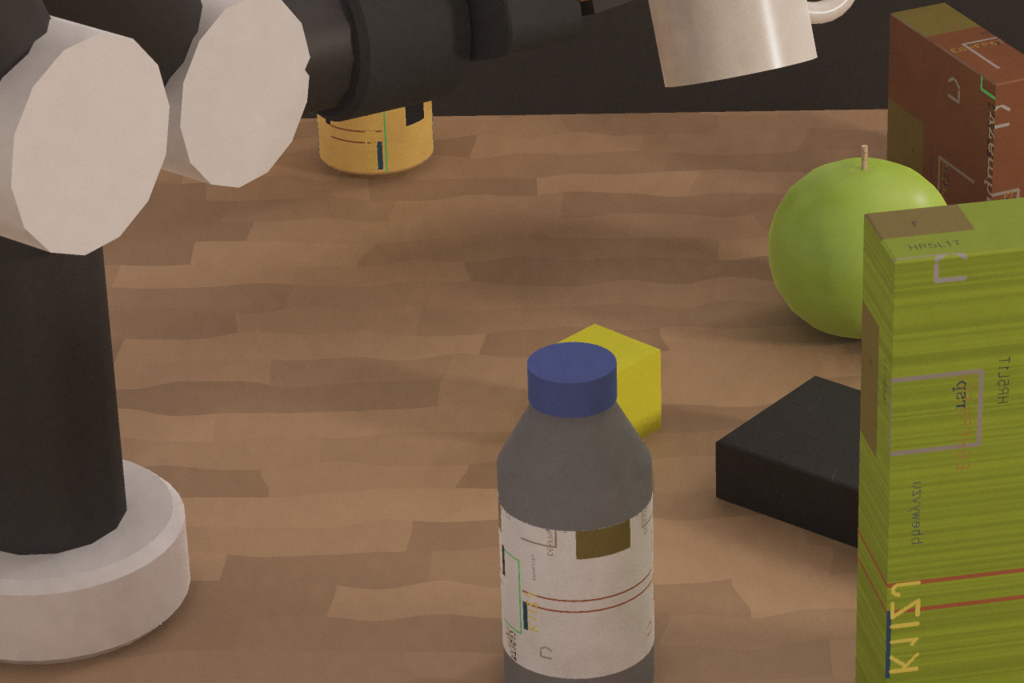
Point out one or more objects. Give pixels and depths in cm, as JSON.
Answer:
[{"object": "box", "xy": [955, 105], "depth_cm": 151.8}]

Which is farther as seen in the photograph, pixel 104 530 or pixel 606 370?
pixel 104 530

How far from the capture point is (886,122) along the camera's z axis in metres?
1.632

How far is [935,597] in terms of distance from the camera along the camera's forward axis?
1144 millimetres

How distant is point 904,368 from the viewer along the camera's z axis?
110.2 centimetres

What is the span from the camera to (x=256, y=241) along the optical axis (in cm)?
153.6

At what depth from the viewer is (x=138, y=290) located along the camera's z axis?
1.495m

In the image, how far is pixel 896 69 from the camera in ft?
5.130

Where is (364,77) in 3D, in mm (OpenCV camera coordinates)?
(-59, -105, 1386)

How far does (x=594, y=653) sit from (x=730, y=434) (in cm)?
16.1

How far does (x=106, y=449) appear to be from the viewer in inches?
48.32

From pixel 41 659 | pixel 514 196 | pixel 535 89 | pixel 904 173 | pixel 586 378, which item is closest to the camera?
pixel 586 378

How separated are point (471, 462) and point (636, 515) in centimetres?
19.5

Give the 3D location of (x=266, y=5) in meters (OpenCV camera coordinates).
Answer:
(-0.095, -0.130, 1.341)

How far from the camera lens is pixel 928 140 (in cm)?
154.9

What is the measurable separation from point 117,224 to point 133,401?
9.19 inches

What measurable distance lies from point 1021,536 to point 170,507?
1.029 ft

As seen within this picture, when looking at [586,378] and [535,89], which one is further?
[535,89]
